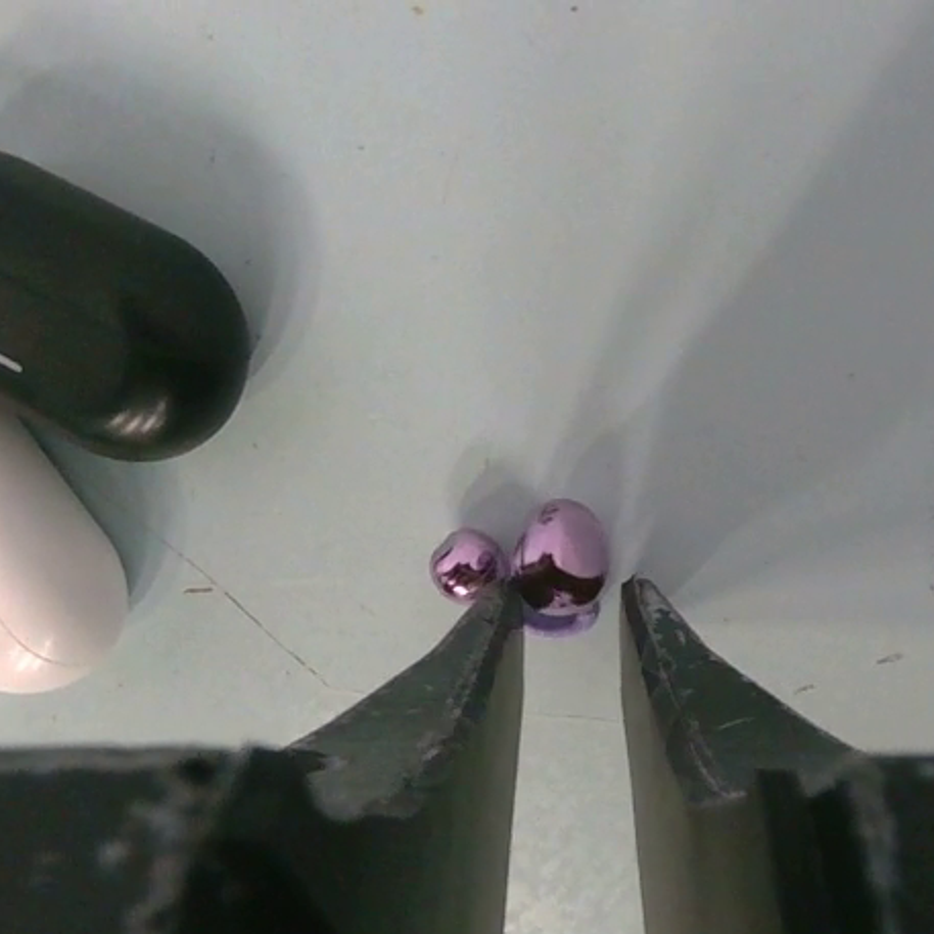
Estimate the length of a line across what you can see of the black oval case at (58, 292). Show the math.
True span ≈ 3.7 cm
Endpoints: (4, 402), (105, 200)
Span in pixels = √((105 - 4)² + (402 - 200)²) = 226 px
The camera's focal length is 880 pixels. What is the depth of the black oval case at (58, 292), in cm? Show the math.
Distance from the camera = focal length · true span / span in pixels = 880 · 3.7 / 226 = 14.4 cm
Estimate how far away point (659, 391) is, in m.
0.14
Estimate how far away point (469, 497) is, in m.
0.15
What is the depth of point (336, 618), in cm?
16.6
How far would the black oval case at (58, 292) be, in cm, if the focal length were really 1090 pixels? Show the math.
Distance from the camera = focal length · true span / span in pixels = 1090 · 3.7 / 226 = 17.8 cm
